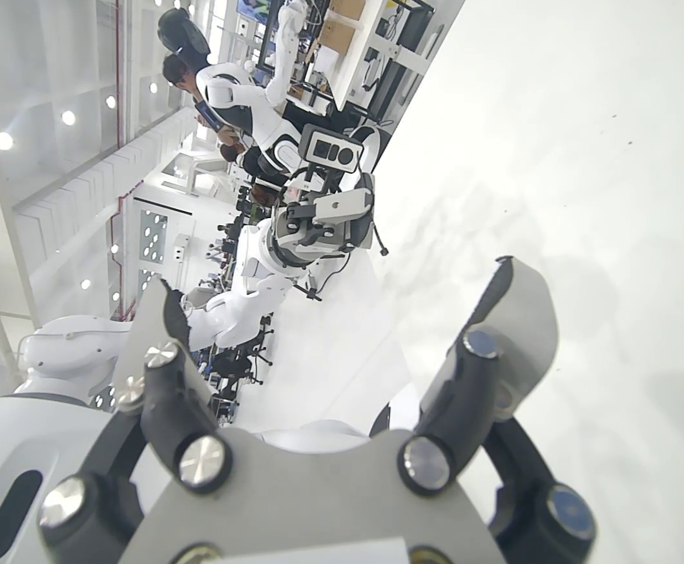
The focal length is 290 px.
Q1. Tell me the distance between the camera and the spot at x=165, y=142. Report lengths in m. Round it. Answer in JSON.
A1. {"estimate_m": 4.8}

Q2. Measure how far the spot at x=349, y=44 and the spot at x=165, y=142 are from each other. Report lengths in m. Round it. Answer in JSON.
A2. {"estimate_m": 5.0}

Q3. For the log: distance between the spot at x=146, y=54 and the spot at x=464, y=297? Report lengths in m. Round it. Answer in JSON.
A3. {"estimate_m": 6.4}

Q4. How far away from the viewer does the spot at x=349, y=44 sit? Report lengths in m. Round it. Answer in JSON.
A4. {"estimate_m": 1.3}

